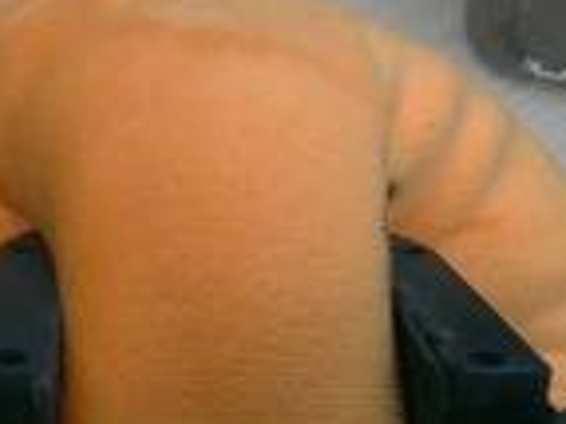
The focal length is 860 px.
Comparing the point at (326, 322) and the point at (524, 176), the smaller distance from the camera belongs to the point at (326, 322).
The point at (25, 180) has a depth from the camera of 10 cm.
As far as I can tell, the point at (77, 406) is 8 cm from the camera.
The scene depth at the point at (65, 85) is 9 cm.
A straight line from the point at (65, 85) to the point at (480, 350) would be 5 cm long.
The camera's distance to the point at (480, 350) comes out to 8 cm.
